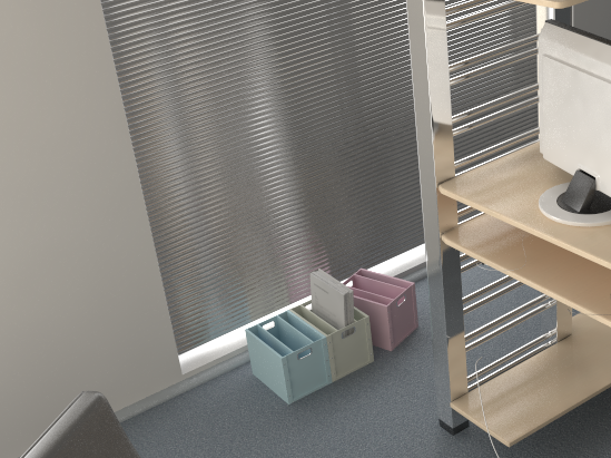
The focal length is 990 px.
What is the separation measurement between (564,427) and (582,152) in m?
1.04

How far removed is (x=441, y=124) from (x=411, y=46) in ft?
0.75

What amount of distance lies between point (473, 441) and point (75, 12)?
1.79 metres

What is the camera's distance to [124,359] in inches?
134

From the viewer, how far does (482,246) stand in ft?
8.94

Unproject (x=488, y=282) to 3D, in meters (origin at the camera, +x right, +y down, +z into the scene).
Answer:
(0.73, 0.21, 3.95)

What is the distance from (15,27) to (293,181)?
1197 mm

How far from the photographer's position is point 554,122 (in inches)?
101

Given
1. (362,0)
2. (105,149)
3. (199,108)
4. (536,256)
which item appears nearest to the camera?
(536,256)

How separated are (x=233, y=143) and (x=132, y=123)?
1.29ft

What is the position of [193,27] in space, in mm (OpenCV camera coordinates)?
(-364, -654, 3207)

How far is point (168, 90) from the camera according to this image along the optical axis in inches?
127

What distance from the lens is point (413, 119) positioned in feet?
12.7

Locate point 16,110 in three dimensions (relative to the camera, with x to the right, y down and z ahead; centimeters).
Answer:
(-85, -35, 290)

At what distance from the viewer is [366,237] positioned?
3.92m

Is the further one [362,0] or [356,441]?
[362,0]

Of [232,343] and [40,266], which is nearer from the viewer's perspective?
[40,266]

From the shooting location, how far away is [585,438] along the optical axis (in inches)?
120

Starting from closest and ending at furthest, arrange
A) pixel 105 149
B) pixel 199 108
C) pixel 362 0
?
1. pixel 105 149
2. pixel 199 108
3. pixel 362 0

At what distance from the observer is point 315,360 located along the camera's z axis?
3.41 m

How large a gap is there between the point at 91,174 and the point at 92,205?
0.10 m

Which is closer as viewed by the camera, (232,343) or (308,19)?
(308,19)

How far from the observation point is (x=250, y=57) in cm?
337
